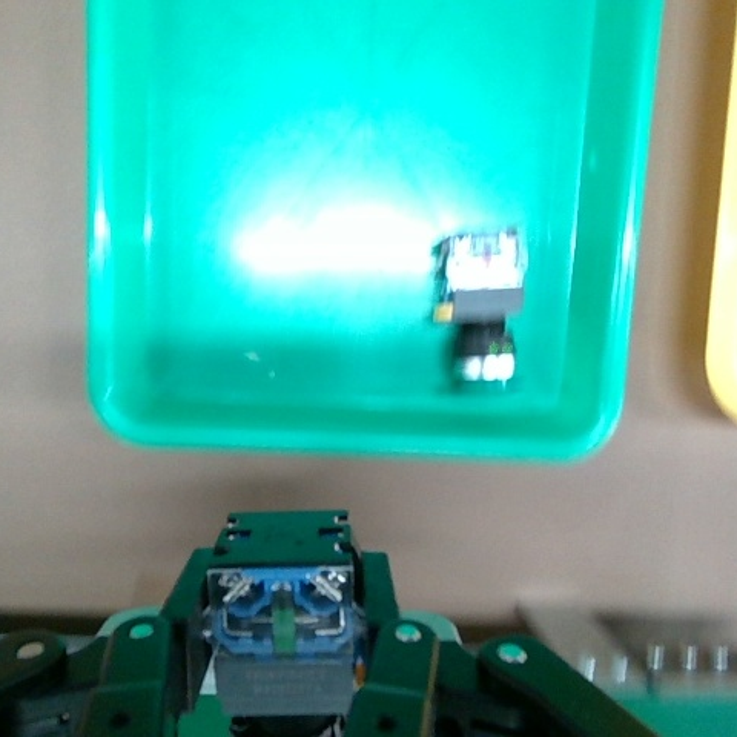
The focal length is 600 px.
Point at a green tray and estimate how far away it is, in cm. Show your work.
Position in the image: (289, 149)
Endpoints: (91, 229), (637, 229)
Span in the image = 637 − 91 = 546 px
Physical span ≈ 24.6 cm
Depth = focal length × physical span ÷ span in the image = 600 × 24.6 ÷ 546 = 27.0 cm
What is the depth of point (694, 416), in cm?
30.6
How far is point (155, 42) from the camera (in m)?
0.277
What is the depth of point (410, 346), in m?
0.298
